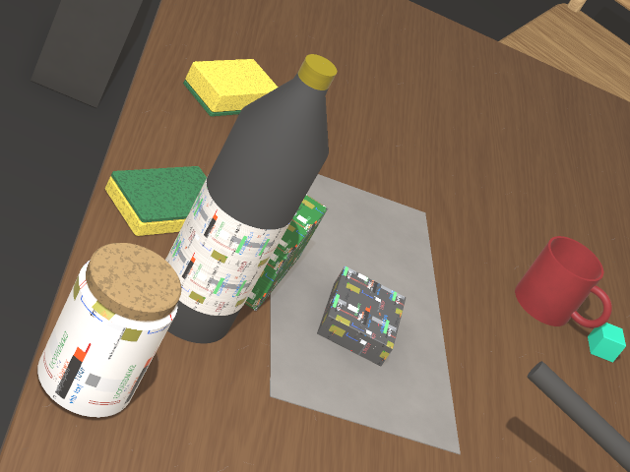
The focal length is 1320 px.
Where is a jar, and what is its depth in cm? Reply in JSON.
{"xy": [109, 329], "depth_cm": 108.7}
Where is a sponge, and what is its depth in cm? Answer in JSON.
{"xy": [156, 197], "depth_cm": 138.8}
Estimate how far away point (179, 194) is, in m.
1.409
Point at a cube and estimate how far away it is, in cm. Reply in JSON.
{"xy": [606, 341], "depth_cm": 156.0}
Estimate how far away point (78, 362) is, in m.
1.114
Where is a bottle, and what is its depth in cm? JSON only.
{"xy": [249, 201], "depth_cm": 118.1}
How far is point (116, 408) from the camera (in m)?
1.158
